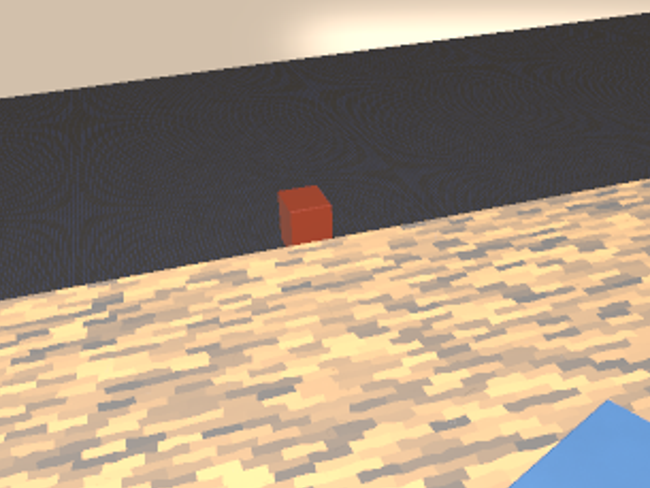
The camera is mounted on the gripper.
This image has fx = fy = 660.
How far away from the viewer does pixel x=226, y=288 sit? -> 63.6 cm
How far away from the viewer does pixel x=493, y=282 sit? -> 63.1 cm
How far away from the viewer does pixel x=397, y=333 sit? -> 56.7 cm
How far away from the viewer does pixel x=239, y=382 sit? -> 51.8 cm
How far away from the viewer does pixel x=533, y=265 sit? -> 65.5 cm
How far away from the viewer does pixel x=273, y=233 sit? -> 257.8 cm
